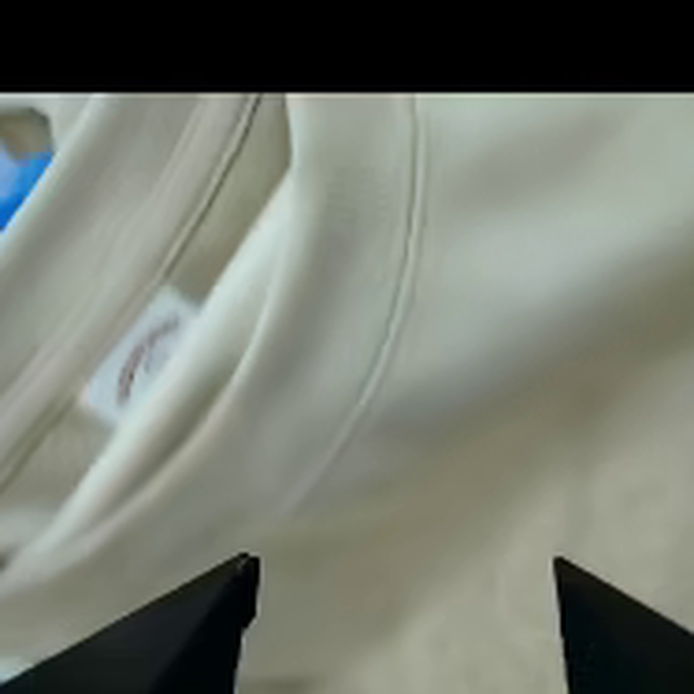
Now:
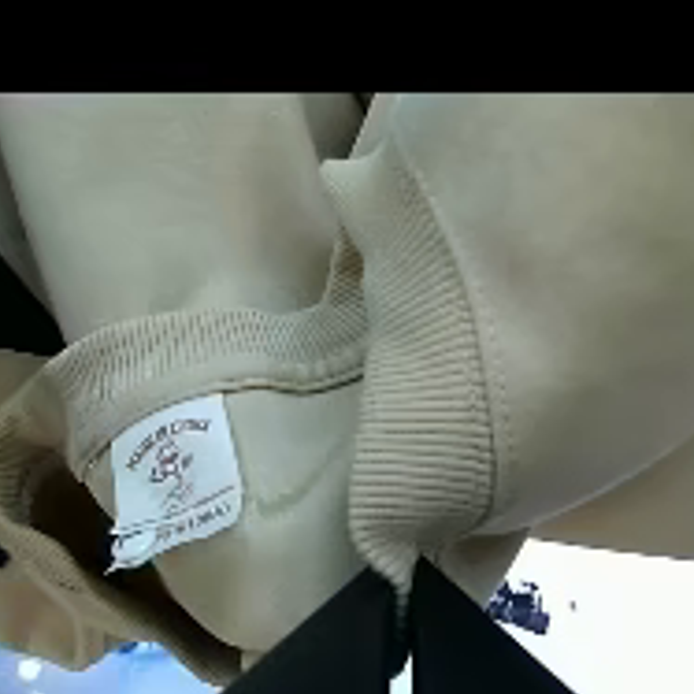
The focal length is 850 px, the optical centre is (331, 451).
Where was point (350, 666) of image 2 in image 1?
on the gripper
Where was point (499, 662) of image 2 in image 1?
on the gripper
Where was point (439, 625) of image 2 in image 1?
on the gripper
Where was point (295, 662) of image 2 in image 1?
on the gripper
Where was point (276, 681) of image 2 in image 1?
on the gripper
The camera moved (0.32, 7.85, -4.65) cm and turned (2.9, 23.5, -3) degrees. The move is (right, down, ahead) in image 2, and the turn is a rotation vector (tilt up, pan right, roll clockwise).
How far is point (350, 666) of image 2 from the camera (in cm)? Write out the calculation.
Same point in image 1: it moves with the camera, so can't triangulate
Estimated depth ≈ 11.7 cm
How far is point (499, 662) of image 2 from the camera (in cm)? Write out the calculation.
Same point in image 1: it moves with the camera, so can't triangulate
Estimated depth ≈ 11.7 cm
